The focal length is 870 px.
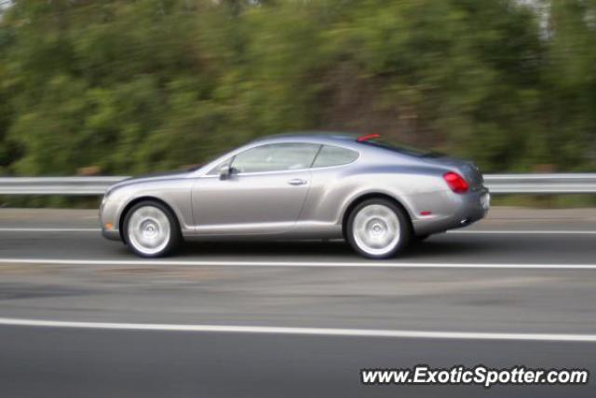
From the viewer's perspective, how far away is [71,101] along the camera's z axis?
728 inches

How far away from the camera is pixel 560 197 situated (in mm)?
14516

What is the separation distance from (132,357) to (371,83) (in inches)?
466

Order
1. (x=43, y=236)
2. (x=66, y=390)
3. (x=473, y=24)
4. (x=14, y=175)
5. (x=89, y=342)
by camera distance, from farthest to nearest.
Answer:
(x=14, y=175), (x=473, y=24), (x=43, y=236), (x=89, y=342), (x=66, y=390)

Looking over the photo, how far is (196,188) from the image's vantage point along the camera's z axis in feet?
31.8

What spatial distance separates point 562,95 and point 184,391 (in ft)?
41.1

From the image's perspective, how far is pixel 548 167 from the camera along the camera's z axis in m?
15.3

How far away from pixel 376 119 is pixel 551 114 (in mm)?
3329

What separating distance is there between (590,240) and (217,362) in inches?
248

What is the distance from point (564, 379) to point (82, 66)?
50.4 ft

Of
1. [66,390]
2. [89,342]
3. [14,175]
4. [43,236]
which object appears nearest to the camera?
[66,390]

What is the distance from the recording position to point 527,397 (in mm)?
5062

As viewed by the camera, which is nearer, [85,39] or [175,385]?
[175,385]

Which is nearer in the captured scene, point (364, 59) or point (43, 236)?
point (43, 236)

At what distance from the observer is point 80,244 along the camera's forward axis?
37.1ft

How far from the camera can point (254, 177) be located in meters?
9.58

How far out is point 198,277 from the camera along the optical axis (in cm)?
877

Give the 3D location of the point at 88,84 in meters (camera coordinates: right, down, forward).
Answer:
(-4.52, -2.47, 18.66)

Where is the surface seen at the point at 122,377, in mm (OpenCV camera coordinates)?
(-1144, 1165, 5641)

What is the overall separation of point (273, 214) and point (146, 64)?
9.99m

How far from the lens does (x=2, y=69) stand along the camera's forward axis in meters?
19.5

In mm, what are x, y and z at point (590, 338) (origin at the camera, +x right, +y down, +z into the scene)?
(2069, 987, 6117)

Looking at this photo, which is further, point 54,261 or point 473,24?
point 473,24
